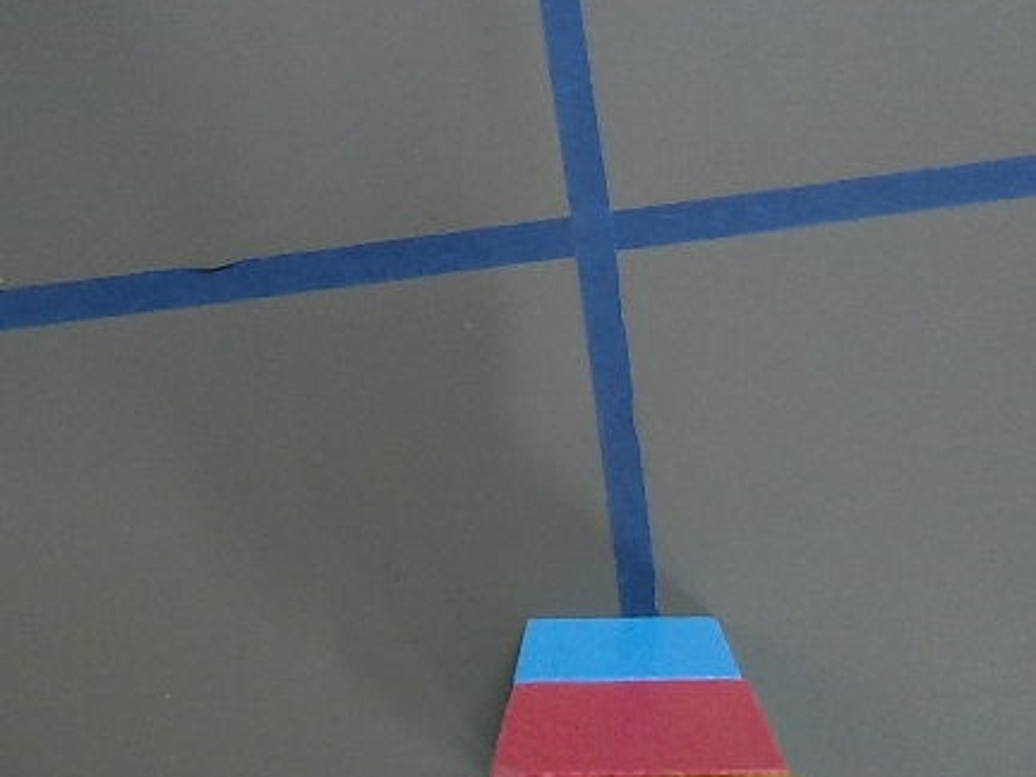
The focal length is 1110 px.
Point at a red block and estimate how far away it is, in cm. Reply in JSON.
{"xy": [567, 732], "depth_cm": 20.3}
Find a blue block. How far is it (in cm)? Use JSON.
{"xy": [562, 648], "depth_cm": 25.6}
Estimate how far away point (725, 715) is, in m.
0.208
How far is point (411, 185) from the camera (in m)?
0.279
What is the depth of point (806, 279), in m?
0.280
